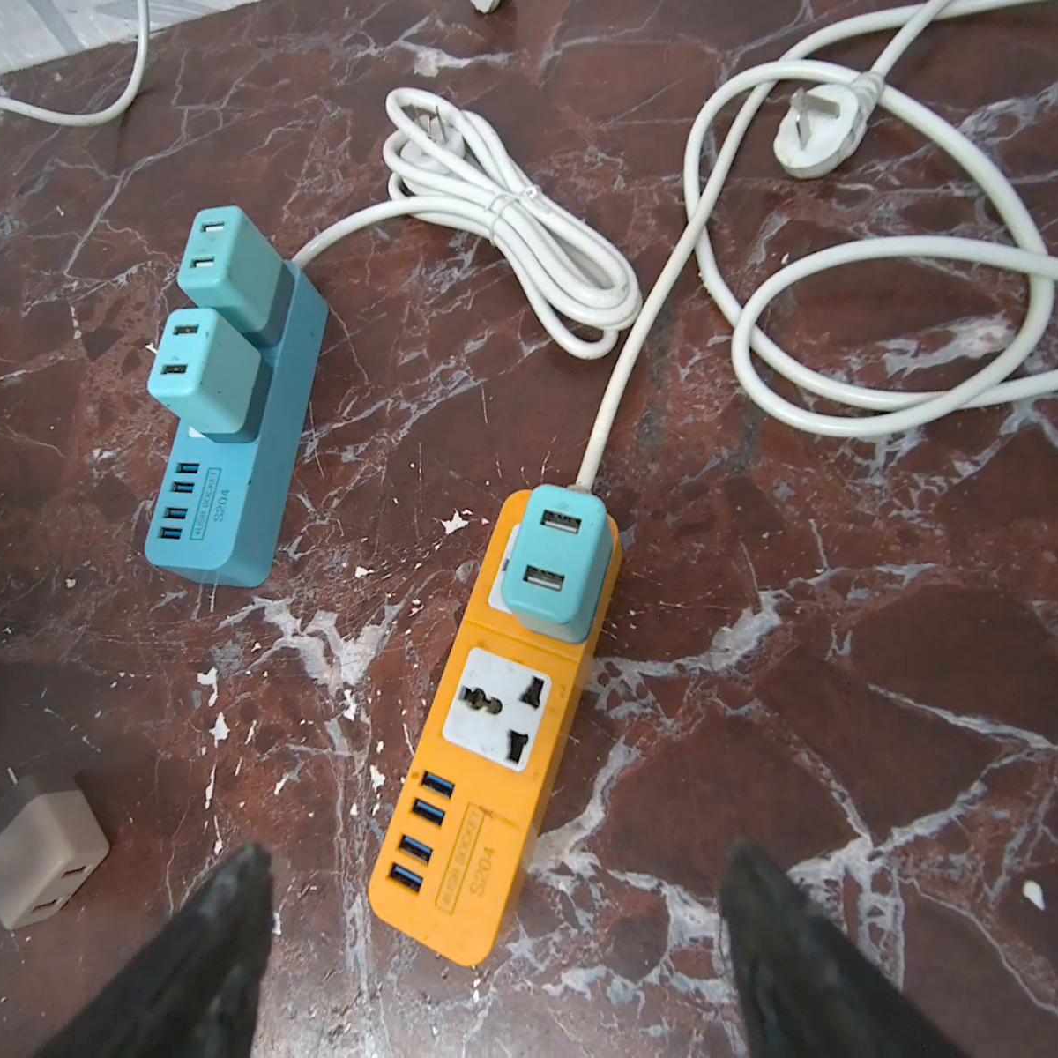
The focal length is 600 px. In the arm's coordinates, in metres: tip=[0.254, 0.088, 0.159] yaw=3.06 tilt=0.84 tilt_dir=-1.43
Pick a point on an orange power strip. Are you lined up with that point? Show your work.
Orange power strip: pixel (491, 743)
Going straight down, the gripper lands at: (588, 812)
Error right in the image ≈ -0.032 m
Error up in the image ≈ 0.022 m
Image right, in the arm's axes = (cos(yaw), sin(yaw)) = (cos(3.06), sin(3.06)) = (-0.997, 0.082)
Image up, in the arm's axes = (-sin(yaw), cos(yaw)) = (-0.082, -0.997)
Move = error right * image right + error up * image up = -0.032 * (-0.997, 0.082) + 0.022 * (-0.082, -0.997) = (0.030, -0.025) m
Goal = tip + move = (0.254, 0.088) + (0.030, -0.025) = (0.284, 0.063) m
Length of the move = sqrt(0.030^2 + (-0.025)^2) = 0.039 m
Lined up (within 0.02 m)? 0.039 >= 0.02, so no
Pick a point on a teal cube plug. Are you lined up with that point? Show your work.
Teal cube plug: pixel (209, 380)
Going straight down, the gripper lands at: (588, 812)
Error right in the image ≈ -0.145 m
Error up in the image ≈ 0.157 m
Image right, in the arm's axes = (cos(yaw), sin(yaw)) = (cos(3.06), sin(3.06)) = (-0.997, 0.082)
Image up, in the arm's axes = (-sin(yaw), cos(yaw)) = (-0.082, -0.997)
Move = error right * image right + error up * image up = -0.145 * (-0.997, 0.082) + 0.157 * (-0.082, -0.997) = (0.132, -0.168) m
Goal = tip + move = (0.254, 0.088) + (0.132, -0.168) = (0.386, -0.080) m
Length of the move = sqrt(0.132^2 + (-0.168)^2) = 0.214 m
Lined up (within 0.02 m)? 0.214 >= 0.02, so no
